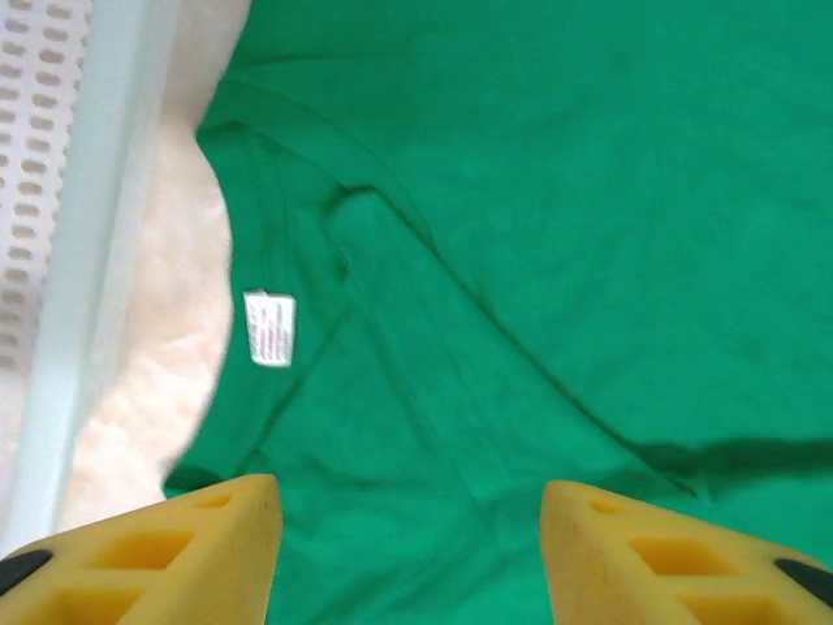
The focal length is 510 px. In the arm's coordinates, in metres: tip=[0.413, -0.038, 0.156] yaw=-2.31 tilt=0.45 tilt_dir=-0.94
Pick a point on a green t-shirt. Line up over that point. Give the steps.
Green t-shirt: at (560, 248)
Spot straight below the gripper: (383, 387)
Error right in the image ≈ 0.082 m
Error up in the image ≈ 0.064 m
Image right, in the arm's axes = (cos(yaw), sin(yaw)) = (cos(-2.31), sin(-2.31)) = (-0.674, -0.739)
Image up, in the arm's axes = (-sin(yaw), cos(yaw)) = (0.739, -0.674)
Move = error right × image right + error up × image up = 0.082 × (-0.674, -0.739) + 0.064 × (0.739, -0.674) = (-0.008, -0.104) m
New position = tip + move = (0.413, -0.038) + (-0.008, -0.104) = (0.405, -0.142) m
Length of the move = √((-0.008)² + (-0.104)²) = 0.104 m
Lined up already (within 0.02 m)? 0.104 ≥ 0.02, so no
